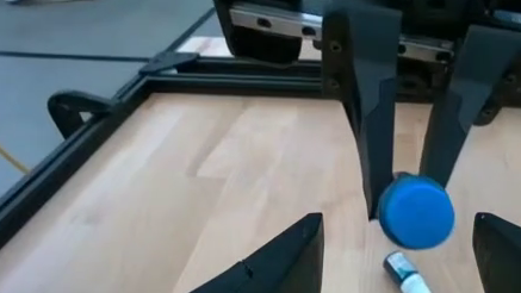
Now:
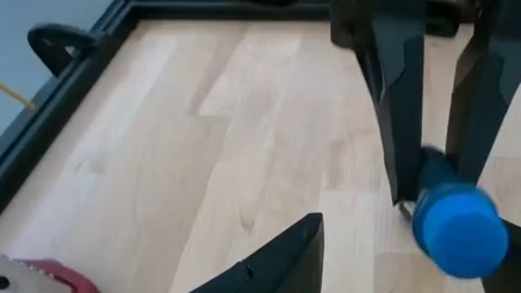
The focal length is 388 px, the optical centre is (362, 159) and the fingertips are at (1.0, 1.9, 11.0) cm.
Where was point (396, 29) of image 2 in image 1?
[373, 70]
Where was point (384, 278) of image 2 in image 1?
out of view
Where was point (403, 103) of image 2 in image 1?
[377, 129]
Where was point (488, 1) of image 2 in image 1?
[450, 58]
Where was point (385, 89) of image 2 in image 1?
[363, 121]
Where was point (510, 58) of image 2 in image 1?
[467, 95]
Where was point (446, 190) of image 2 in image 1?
[402, 180]
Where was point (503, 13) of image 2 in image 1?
[459, 60]
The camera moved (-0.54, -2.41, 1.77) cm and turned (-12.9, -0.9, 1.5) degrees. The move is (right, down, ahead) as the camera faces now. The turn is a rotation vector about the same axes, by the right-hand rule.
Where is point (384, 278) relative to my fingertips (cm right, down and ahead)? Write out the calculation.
In image 1: out of view, so can't triangulate
Depth by eye ≈ 26.7 cm
Right of the camera = (x - centre x) × depth / focal length = (384 - 362) × 26.7 / 388 = 1.5 cm
Down from the camera = (y - centre y) × depth / focal length = (278 - 159) × 26.7 / 388 = 8.2 cm
From the fingertips = (right, down, depth) - fingertips = (1.5, 8.2, 26.7) - (1.0, 1.9, 11.0) = (0.5, 6.3, 15.7) cm
Between the fingers? no
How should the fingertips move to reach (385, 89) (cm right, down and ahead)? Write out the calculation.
In image 1: (363, 121)
Lens distortion: small
Without the rotation = (363, 121) rotated by (12.9, 0.9, -1.5) degrees = (367, 29)
Parallax in y = 29 - 89 = -60 px
Pixels from centre = 29 - 159 = -130 px
Depth = (focal length × move down - pixels from centre × move ahead) / parallax = (388 × (-2.41) - (-130) × 1.77) / (-60) = (-935.08 - (-230.1)) / (-60) = -704.98 / (-60) = 11.7 cm
Right of the camera = (x - centre x) × depth / focal length = (385 - 362) × 11.7 / 388 = 0.7 cm
Down from the camera = (y - centre y) × depth / focal length = (89 - 159) × 11.7 / 388 = -2.1 cm
From the fingertips = (right, down, depth) - fingertips = (0.7, -2.1, 11.7) - (1.0, 1.9, 11.0) = (-0.3, -4.0, 0.7) cm
Between the fingers? no
